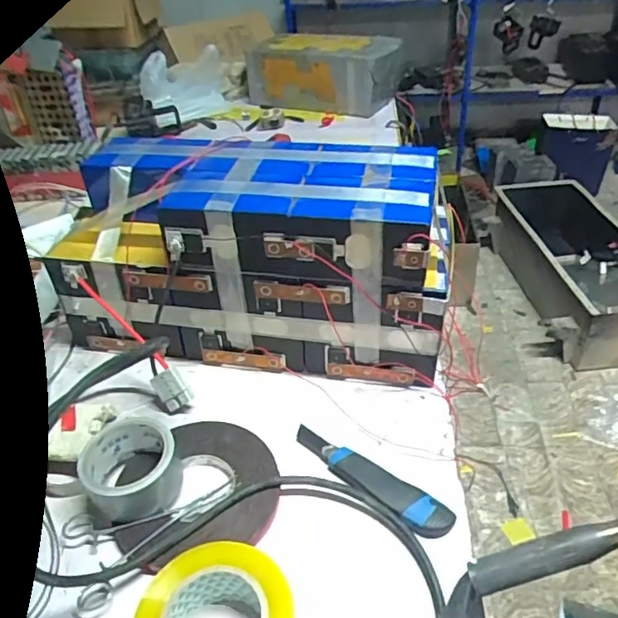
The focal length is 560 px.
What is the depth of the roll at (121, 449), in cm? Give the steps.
Opposite edges: (76, 469), (183, 469)
Actual span parallel to the image plane ≈ 11.0 cm
Span in the image = 183 - 76 = 107 px
Depth = focal length × actual span / span in the image = 560 × 11.0 / 107 = 57.6 cm
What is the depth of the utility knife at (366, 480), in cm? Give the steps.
Opposite edges: (298, 428), (448, 532)
Actual span parallel to the image plane ≈ 19.3 cm
Span in the image = √((448 - 298)² + (532 - 428)²) = 183 px
Depth = focal length × actual span / span in the image = 560 × 19.3 / 183 = 59.1 cm
